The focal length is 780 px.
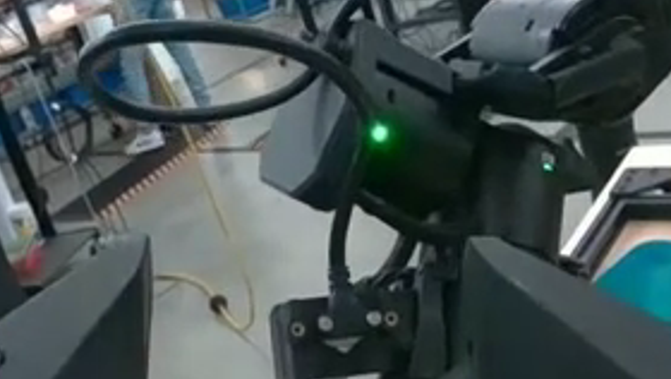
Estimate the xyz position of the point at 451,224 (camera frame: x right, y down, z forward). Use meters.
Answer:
(0.046, 0.014, 0.326)

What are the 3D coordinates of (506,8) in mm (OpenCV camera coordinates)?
(78, -84, 366)

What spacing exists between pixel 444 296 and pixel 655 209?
21.17 inches

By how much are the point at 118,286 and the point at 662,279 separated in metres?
0.62

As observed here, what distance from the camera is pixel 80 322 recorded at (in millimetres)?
76

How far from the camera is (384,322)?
0.30m

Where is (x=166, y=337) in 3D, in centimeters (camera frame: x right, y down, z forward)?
(-58.5, 50.4, 265.2)

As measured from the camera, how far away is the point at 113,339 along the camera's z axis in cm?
8.1

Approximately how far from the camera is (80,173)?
13.835ft

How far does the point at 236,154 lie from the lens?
422.9 centimetres

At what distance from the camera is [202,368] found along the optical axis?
7.925ft

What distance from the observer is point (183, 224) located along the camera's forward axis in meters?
3.56

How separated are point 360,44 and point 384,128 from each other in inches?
1.33

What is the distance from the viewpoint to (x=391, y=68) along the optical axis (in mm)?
311

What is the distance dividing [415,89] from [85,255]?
3249 mm

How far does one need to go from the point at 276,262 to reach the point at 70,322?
113.31 inches

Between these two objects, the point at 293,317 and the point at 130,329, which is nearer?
the point at 130,329

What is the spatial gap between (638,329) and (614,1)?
283 millimetres

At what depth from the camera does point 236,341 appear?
2496 millimetres
